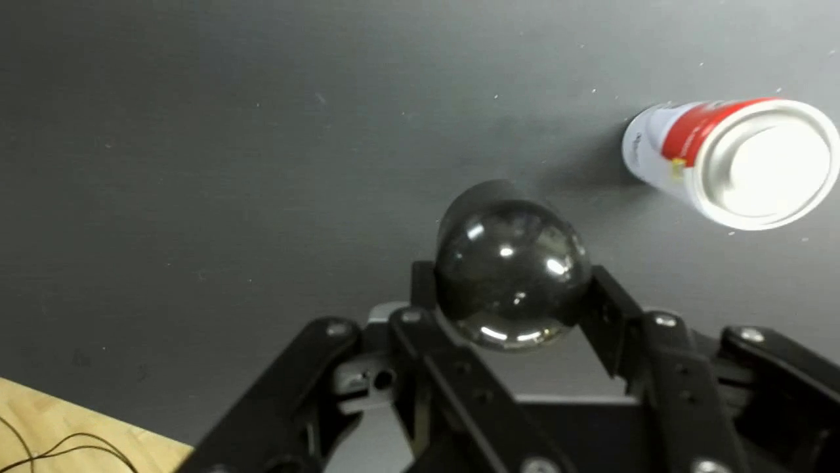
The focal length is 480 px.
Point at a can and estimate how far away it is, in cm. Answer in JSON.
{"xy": [739, 155], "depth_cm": 18.8}
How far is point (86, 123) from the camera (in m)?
0.405
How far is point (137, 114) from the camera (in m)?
0.395
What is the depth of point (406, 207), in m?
0.374
